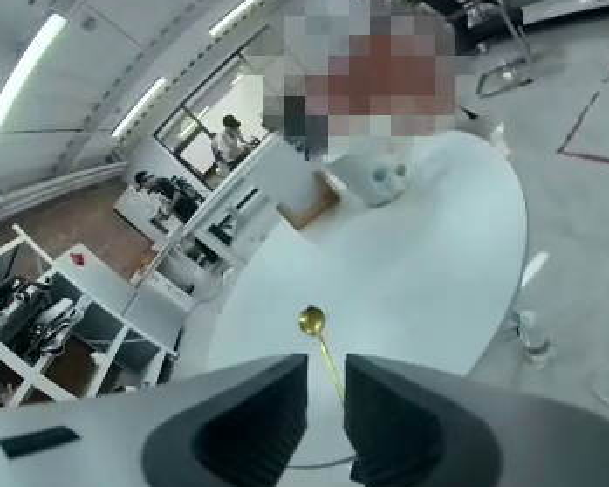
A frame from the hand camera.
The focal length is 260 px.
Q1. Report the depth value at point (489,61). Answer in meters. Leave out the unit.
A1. 1.666

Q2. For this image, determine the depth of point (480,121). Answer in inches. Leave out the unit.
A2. 52.7

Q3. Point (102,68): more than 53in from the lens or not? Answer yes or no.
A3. Yes.

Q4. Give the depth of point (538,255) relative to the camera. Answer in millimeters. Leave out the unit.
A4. 725

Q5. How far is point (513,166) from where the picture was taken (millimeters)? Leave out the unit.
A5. 992

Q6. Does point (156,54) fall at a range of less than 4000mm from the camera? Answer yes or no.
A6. Yes.

